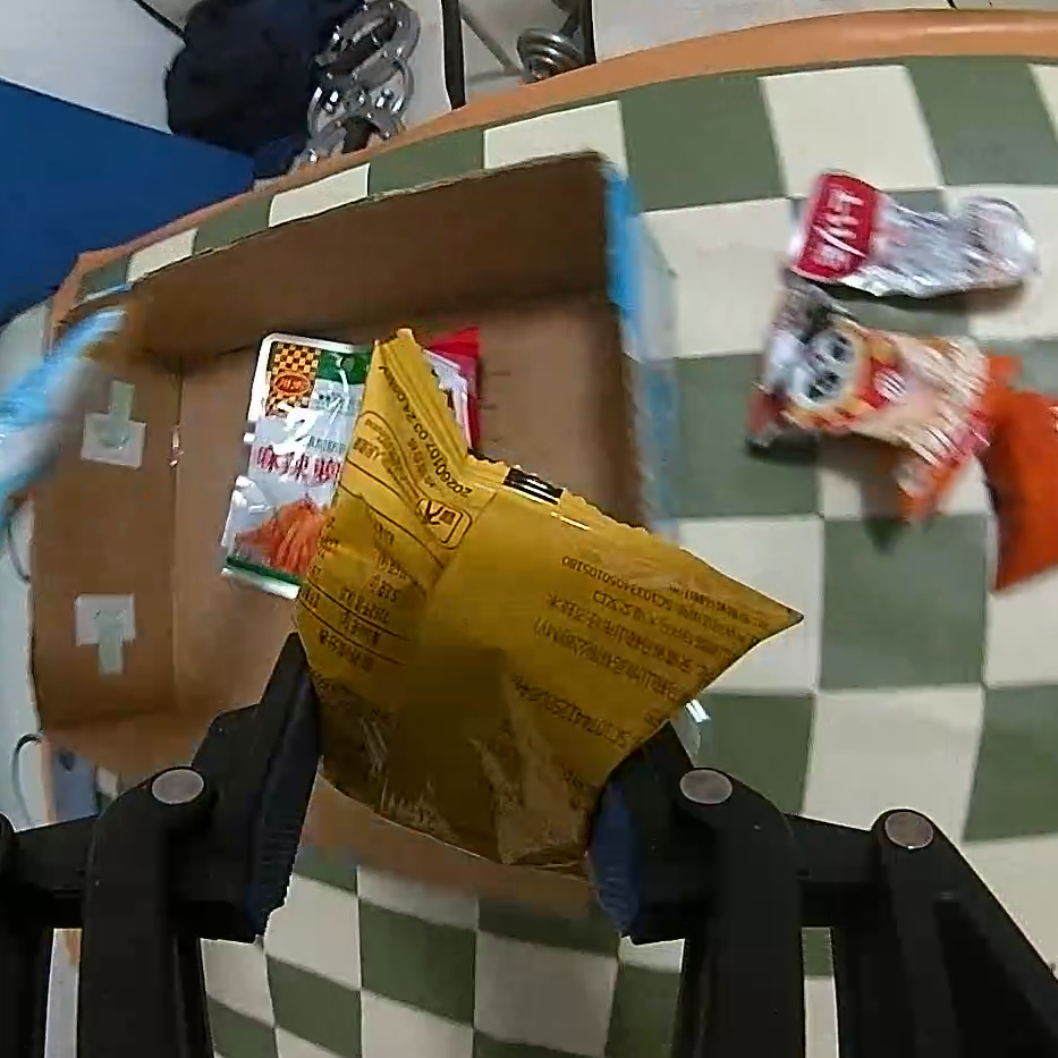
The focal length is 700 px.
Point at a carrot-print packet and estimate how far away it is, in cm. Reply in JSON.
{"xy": [290, 475], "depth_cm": 37.3}
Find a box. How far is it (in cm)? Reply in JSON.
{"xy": [556, 248], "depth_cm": 27.7}
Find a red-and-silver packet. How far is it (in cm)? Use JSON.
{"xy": [896, 237], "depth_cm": 23.8}
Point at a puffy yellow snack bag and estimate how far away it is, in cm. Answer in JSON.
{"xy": [499, 611], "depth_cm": 8.2}
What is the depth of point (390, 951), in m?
0.34
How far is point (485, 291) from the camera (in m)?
0.32
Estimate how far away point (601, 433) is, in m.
0.30
